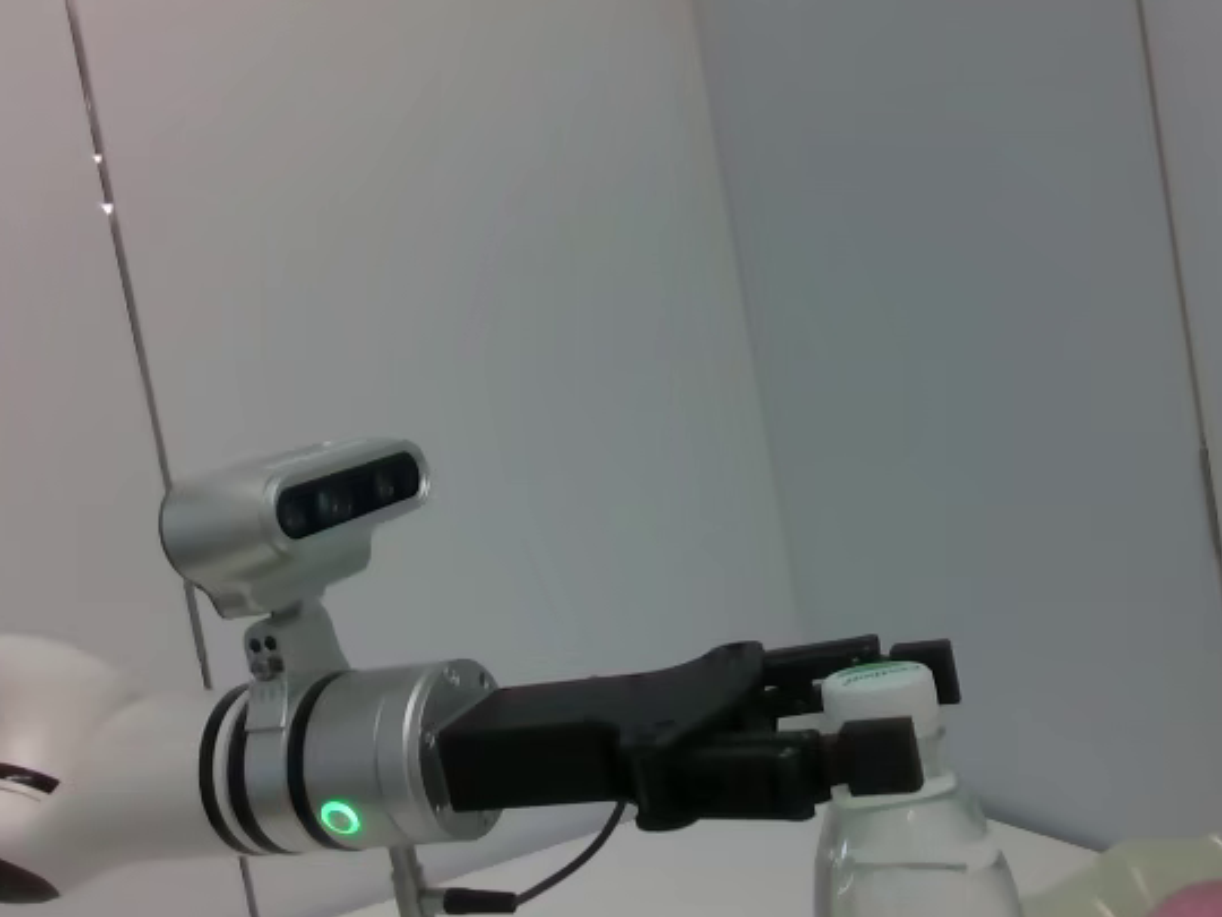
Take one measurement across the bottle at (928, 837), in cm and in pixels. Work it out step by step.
Physical size ≈ 4.8 cm
Edge pixels: (819, 843), (990, 835)
Apparent size = √((990 − 819)² + (843 − 835)²) = 171 px
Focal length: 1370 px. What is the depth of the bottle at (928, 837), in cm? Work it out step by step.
Distance from the camera = focal length × physical size / apparent size = 1370 × 4.8 / 171 = 38.5 cm
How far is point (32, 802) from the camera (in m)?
0.460
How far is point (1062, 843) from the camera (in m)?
0.738
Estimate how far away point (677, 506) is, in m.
0.928
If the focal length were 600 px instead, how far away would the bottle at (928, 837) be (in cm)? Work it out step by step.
Distance from the camera = focal length × physical size / apparent size = 600 × 4.8 / 171 = 16.8 cm
